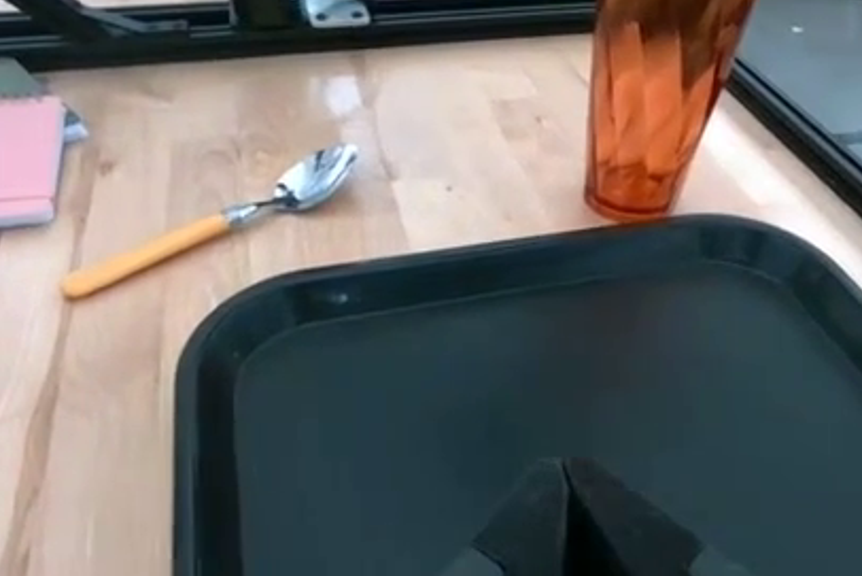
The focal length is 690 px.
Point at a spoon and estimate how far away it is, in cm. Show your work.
Pixel: (311, 181)
Endpoints: (72, 298), (354, 160)
Size in the image = sqrt((354 - 72)^2 + (298 - 160)^2) = 314 px
Physical size: about 18.5 cm
Distance = focal length * physical size / size in the image = 690 * 18.5 / 314 = 40.7 cm
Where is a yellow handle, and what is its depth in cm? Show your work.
Pixel: (90, 279)
Endpoints: (62, 291), (228, 221)
Size in the image = sqrt((228 - 62)^2 + (291 - 221)^2) = 180 px
Physical size: about 9.5 cm
Distance = focal length * physical size / size in the image = 690 * 9.5 / 180 = 36.4 cm
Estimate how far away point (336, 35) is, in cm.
58.0
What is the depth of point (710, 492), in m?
0.306
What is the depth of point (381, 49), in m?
0.591
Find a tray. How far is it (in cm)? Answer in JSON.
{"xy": [669, 349], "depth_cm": 36.5}
